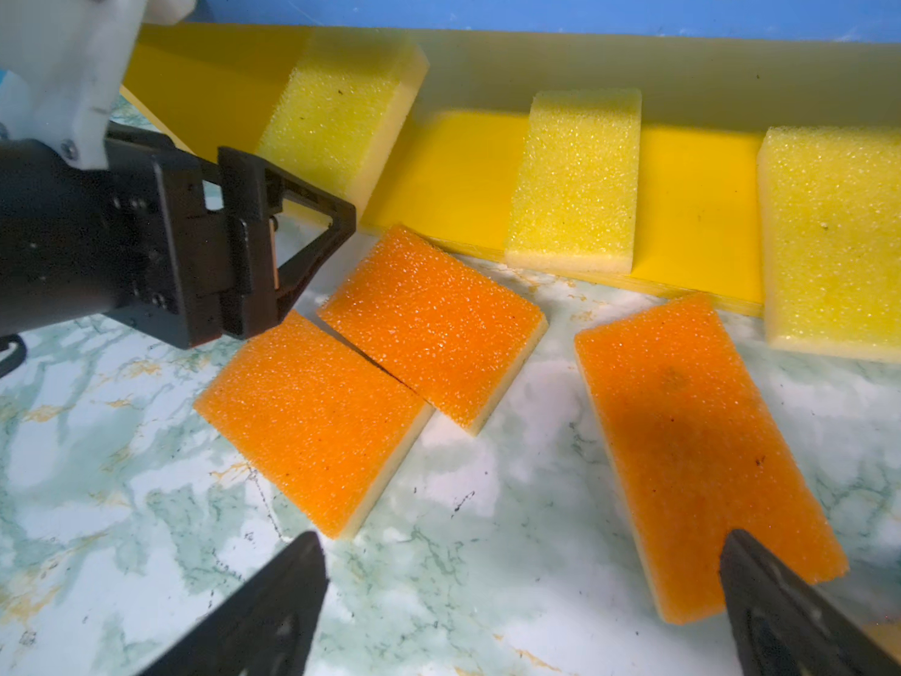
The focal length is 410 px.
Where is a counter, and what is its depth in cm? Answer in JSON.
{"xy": [95, 534], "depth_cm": 22.1}
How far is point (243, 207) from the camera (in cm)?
15.8
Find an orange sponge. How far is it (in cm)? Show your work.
Pixel: (702, 444)
Edge pixels: (620, 485), (778, 430)
Size in pixels = sqrt((778 - 620)^2 + (485 - 430)^2) = 167 px
Real size ≈ 6.9 cm
Distance = focal length * real size / size in pixels = 410 * 6.9 / 167 = 16.9 cm
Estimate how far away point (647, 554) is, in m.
0.164
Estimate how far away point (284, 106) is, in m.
0.244
